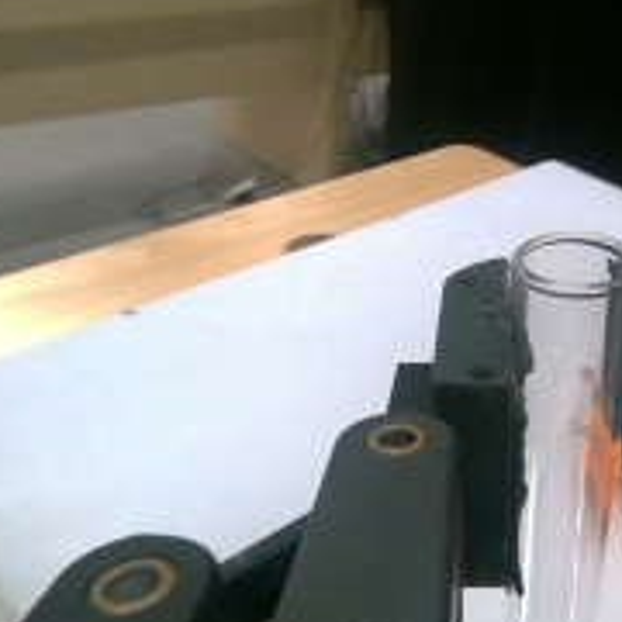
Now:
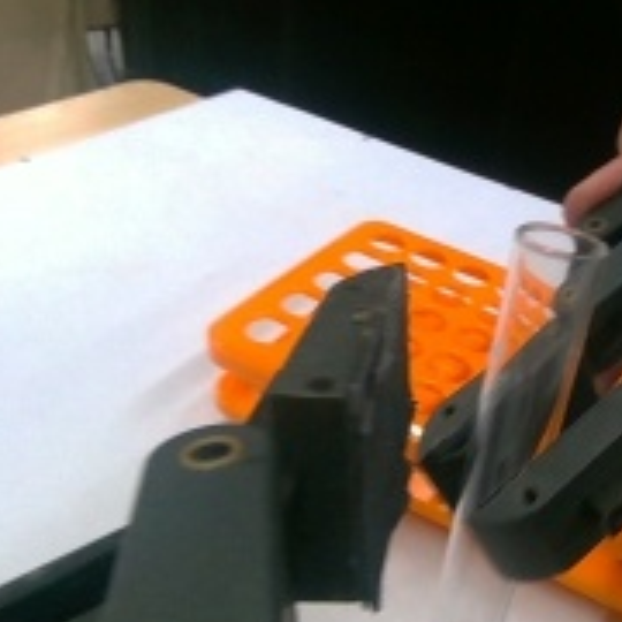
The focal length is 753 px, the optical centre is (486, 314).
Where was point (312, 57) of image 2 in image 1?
[559, 115]
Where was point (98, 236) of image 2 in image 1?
hidden
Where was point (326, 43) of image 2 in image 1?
[575, 103]
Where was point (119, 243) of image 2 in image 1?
hidden
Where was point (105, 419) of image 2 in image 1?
hidden
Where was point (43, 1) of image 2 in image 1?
[319, 53]
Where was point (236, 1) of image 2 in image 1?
[493, 61]
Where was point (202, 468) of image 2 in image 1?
on the gripper
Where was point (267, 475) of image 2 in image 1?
on the gripper
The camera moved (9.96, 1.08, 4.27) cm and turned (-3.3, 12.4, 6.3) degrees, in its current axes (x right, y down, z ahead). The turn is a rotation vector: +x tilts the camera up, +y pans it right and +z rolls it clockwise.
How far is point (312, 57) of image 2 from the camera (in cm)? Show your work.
Match in image 1: (559, 115)
Lens distortion: small
Without the rotation = (559, 115) rotated by (3.3, -12.4, -6.3) degrees = (370, 69)
Shift in x = 370 - 312 = 58 px
Pixels from centre = 370 - 486 = -116 px
Depth = (focal length × move right - pixels from centre × move ahead) / shift = (753 × 9.96 - (-116) × 4.27) / 58 = (7499.88 - (-495.32)) / 58 = 7995.2 / 58 = 137.8 cm
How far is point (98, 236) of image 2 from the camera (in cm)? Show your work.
Match in image 1: hidden, so can't triangulate
Depth ≈ 40.5 cm
